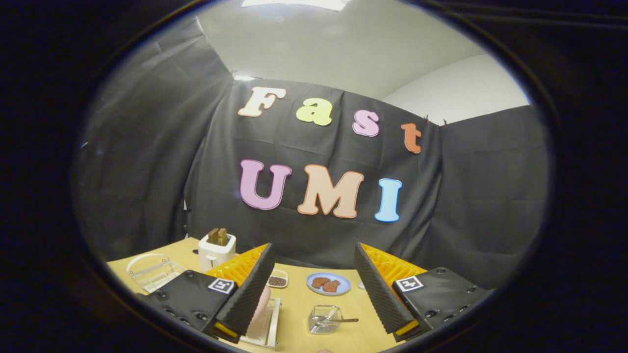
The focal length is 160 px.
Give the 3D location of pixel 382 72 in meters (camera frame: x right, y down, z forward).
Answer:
(1.025, -1.978, 1.770)

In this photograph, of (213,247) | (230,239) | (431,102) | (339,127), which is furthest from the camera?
(431,102)

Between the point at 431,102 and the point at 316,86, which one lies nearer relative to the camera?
the point at 316,86

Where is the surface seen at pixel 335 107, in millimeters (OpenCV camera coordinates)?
(137, -627, 1044)

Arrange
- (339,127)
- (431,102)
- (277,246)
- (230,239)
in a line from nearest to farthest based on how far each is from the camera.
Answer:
(230,239), (277,246), (339,127), (431,102)

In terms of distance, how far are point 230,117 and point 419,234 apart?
1.635 meters

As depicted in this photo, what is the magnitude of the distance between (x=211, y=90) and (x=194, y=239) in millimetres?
1232

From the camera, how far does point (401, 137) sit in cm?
105.4

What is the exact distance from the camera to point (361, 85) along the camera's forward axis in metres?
2.193

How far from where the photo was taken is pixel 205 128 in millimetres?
884

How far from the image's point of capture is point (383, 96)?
239.7 centimetres

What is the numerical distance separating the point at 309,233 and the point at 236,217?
0.456 metres

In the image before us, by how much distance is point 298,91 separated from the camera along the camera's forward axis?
103.6 cm

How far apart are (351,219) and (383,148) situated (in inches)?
23.36

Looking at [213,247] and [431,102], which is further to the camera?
[431,102]

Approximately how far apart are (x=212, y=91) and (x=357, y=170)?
1.287 meters

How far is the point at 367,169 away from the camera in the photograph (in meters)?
0.991

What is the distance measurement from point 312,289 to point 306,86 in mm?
1499

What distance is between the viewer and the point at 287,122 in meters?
0.987

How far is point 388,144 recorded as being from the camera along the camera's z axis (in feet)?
3.390

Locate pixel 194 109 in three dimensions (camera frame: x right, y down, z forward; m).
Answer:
(-0.841, -0.583, 0.741)

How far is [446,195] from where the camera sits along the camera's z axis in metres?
0.894

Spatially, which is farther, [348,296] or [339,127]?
[339,127]
